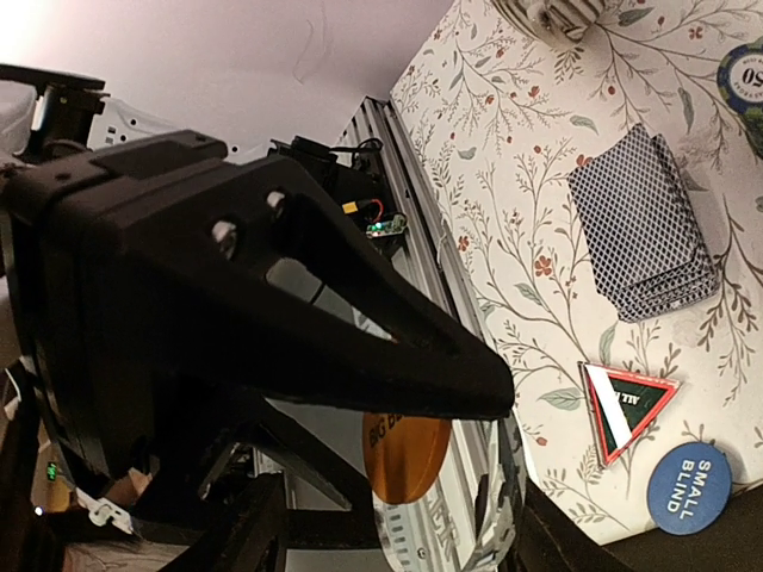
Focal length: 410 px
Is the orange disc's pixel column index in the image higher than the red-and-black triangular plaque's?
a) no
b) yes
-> a) no
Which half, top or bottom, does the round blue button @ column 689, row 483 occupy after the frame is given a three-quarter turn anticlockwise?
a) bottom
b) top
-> a) bottom
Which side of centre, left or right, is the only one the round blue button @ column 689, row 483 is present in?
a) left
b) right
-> b) right
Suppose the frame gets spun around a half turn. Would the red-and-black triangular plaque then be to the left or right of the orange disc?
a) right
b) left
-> b) left
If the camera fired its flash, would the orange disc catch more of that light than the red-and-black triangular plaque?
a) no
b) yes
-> b) yes
